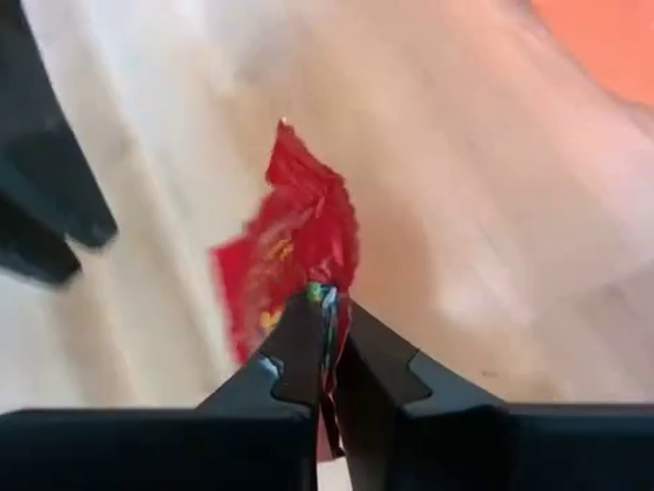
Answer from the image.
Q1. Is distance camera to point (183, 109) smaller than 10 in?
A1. Yes.

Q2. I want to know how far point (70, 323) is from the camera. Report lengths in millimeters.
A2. 184

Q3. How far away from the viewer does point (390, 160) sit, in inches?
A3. 5.4

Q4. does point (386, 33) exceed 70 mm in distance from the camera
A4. Yes.

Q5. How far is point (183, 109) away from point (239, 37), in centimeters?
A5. 3.6

